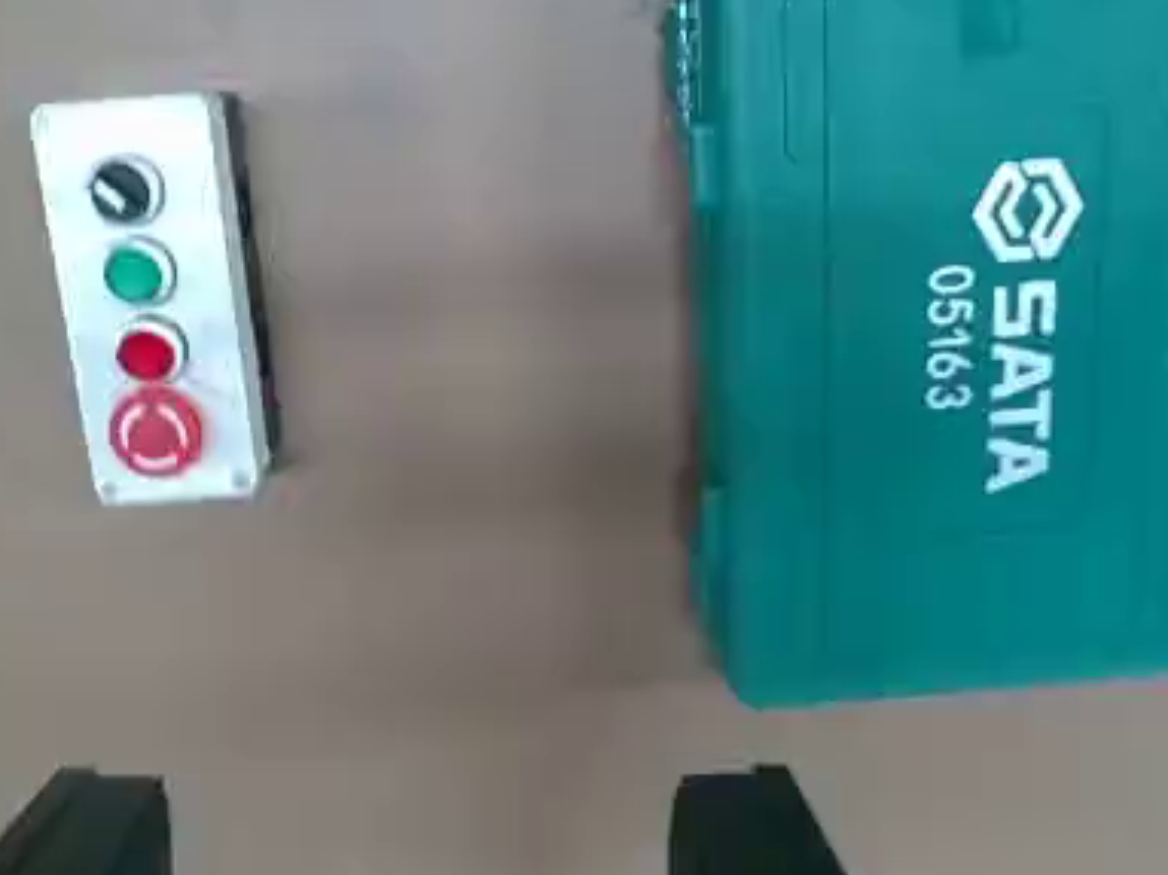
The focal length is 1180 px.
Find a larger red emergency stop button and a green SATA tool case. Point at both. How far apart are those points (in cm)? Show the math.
Larger red emergency stop button: pixel (160, 422), depth ≈ 49.0 cm
Green SATA tool case: pixel (1004, 132), depth ≈ 47.0 cm
Offset across the image ≈ 36.2 cm
Depth offset = 49.0 − 47.0 = 2.0 cm
Distance = √(offset across the image² + depth offset²) = √(36.2² + 2.0²) = 36.3 cm
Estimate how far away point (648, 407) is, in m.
0.57
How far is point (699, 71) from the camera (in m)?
0.48
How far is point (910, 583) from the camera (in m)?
0.52
